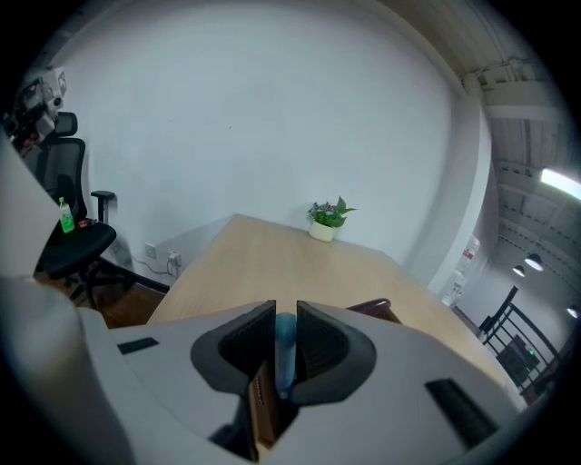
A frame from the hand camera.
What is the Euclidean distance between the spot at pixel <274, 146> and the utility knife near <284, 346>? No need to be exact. Approx. 68 cm
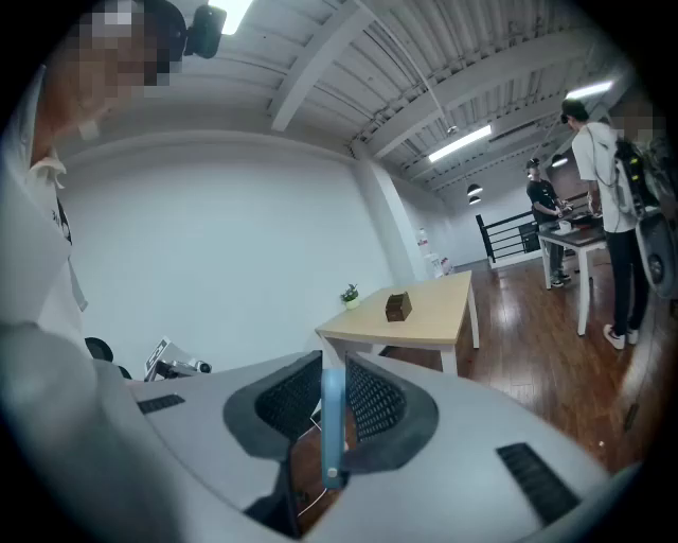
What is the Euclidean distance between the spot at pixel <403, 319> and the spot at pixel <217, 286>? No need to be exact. Approx. 112 cm
